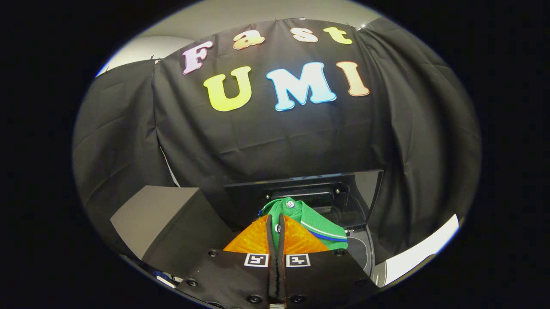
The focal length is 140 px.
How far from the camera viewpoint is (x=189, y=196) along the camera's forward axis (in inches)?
11.41

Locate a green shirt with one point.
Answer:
(310,221)

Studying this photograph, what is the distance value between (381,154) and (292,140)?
64.6 cm

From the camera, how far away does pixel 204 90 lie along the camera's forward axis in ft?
2.418

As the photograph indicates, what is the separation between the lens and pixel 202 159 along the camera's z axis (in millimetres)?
891

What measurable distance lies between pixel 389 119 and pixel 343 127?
0.330 metres

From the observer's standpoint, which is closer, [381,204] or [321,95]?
[321,95]

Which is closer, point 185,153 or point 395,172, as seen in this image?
point 395,172

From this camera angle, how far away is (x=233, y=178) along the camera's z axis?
0.948m

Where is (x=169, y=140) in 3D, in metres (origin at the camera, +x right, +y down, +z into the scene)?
(-0.780, -0.161, 0.781)

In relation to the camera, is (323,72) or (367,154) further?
(367,154)

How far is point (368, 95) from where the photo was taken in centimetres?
68.1

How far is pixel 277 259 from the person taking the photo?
0.064 metres

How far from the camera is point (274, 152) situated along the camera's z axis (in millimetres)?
851

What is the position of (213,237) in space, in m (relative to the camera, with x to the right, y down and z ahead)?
(-0.186, 0.252, 0.312)

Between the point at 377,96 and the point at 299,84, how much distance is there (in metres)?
0.534

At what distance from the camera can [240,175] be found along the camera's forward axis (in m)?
0.931
